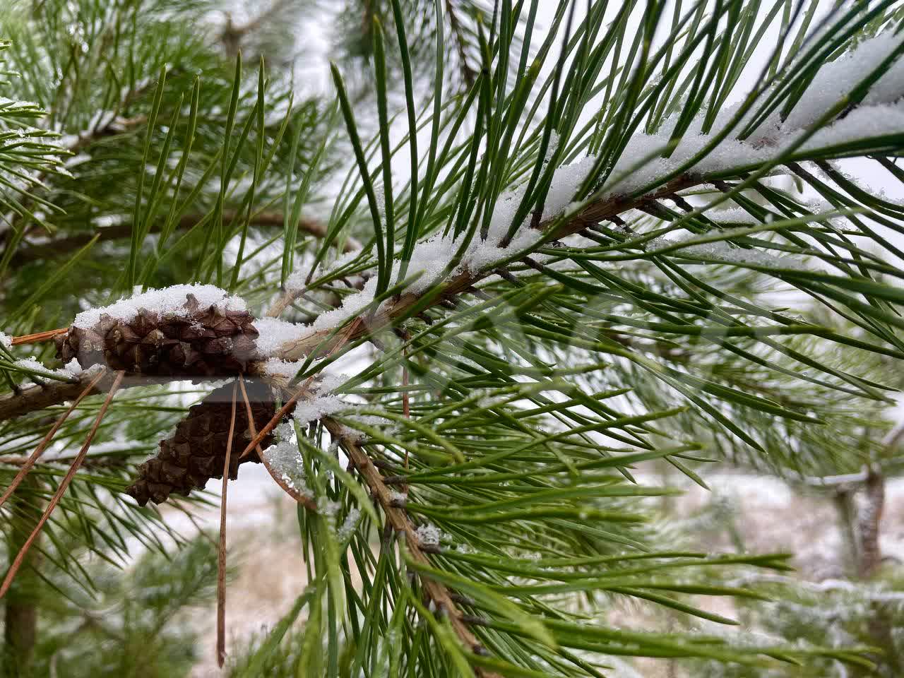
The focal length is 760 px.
- Please determine how far apart the brown pine cone seen at <167, 342> and the pine branch seen at <470, 277> are. Use mm. Answer in JSON.
- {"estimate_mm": 75}
- What would the pine needle seen at <222, 552> measure tip to tip? Use mm. Answer in JSON.
- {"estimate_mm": 56}
- Can you see whether the pine needle seen at <222, 552> or the pine branch seen at <470, 277> is farther from the camera? Answer in JSON.
- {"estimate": "pine branch"}
- Please tell me how long the brown pine cone seen at <167, 342> is. Use mm. Answer in JSON.
- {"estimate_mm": 49}
- Give the depth of the brown pine cone seen at <167, 342> relative to the camera. Use mm. Answer in JSON.
- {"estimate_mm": 185}
